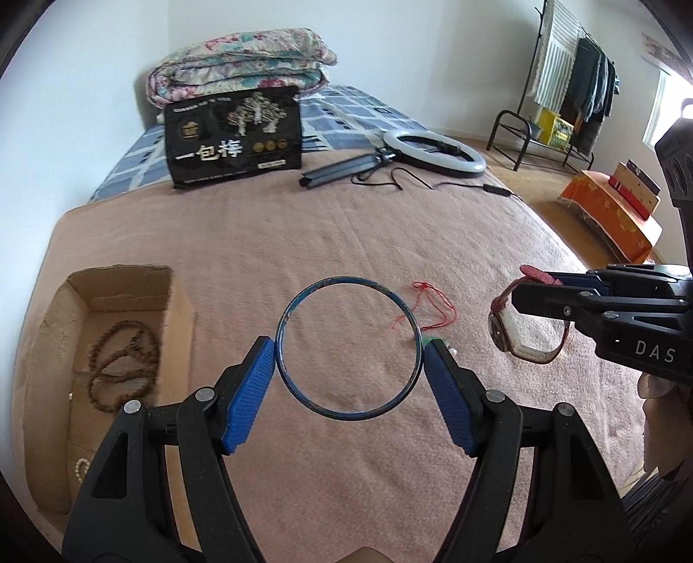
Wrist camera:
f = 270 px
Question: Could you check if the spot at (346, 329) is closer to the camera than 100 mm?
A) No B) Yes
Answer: A

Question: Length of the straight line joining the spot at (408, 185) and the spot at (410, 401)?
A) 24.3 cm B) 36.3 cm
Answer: B

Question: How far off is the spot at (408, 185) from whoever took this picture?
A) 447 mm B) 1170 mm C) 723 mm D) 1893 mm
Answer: A

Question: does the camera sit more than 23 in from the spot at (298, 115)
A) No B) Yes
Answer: A

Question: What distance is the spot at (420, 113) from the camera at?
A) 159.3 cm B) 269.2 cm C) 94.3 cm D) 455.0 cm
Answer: A

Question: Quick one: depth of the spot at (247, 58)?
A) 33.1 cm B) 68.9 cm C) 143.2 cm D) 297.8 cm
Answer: B

